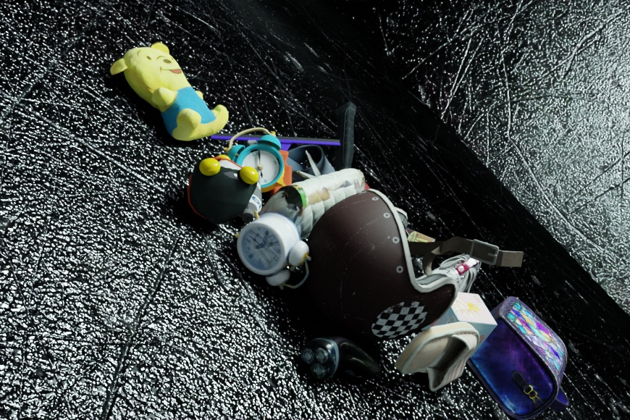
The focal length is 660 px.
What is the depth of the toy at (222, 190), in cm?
100.7
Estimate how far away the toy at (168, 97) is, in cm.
115.5
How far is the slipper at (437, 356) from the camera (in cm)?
108.9
